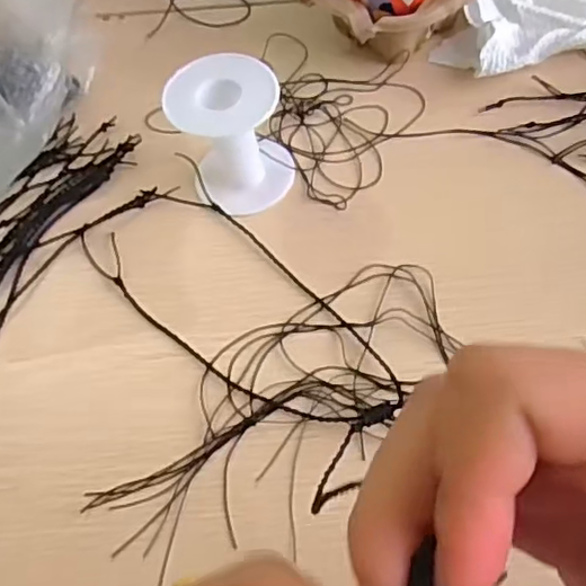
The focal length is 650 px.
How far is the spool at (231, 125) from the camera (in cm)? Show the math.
Edge pixels: (199, 57), (266, 210)
True size ≈ 9.0 cm
Size in pixels = √((266 - 199)² + (210 - 57)²) = 167 px
Depth = focal length × true size / size in pixels = 650 × 9.0 / 167 = 35.0 cm
